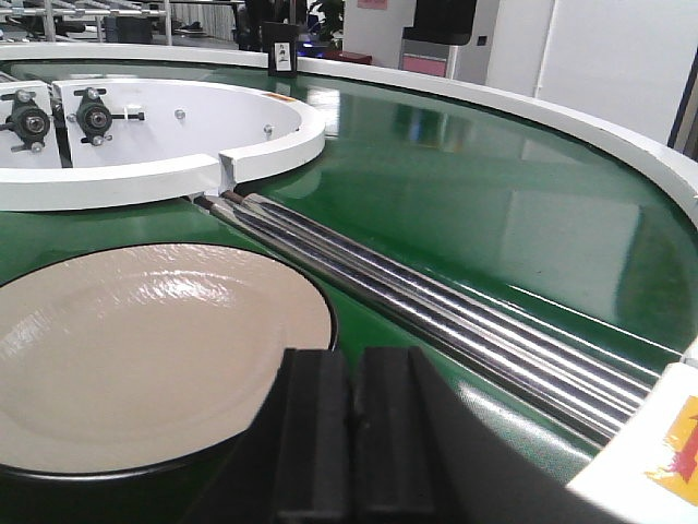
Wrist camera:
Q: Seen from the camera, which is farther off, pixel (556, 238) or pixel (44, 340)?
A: pixel (556, 238)
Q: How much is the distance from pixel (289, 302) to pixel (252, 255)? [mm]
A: 62
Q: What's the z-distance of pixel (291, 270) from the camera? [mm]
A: 393
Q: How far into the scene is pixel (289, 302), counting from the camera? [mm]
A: 370
